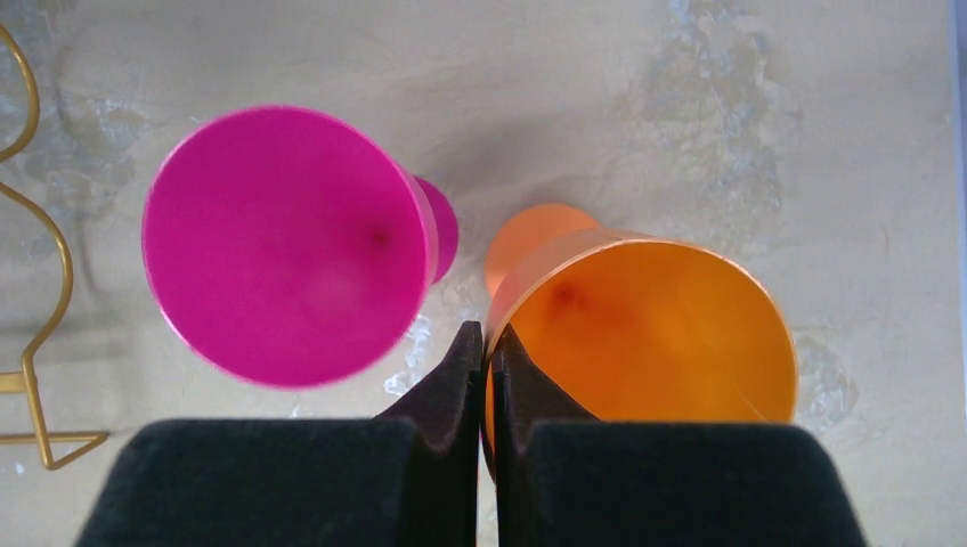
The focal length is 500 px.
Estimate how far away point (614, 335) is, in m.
0.17
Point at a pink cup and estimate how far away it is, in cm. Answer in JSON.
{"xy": [263, 222], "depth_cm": 16.8}
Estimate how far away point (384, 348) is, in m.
0.14
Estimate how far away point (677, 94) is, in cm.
29.4
